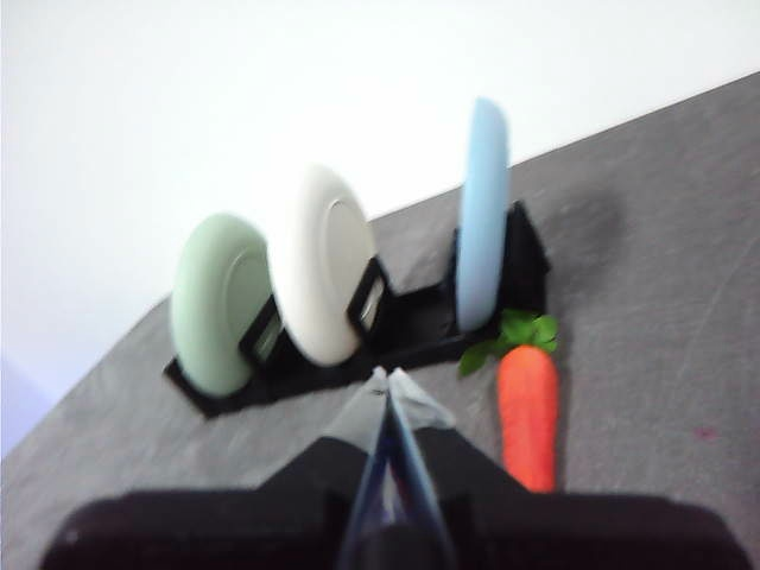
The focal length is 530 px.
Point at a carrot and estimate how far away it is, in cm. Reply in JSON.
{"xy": [526, 379], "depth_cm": 36.5}
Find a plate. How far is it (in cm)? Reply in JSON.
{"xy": [222, 287], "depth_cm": 52.8}
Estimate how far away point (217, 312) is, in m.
0.52
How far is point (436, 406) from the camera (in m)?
0.11
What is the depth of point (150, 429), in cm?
65.7
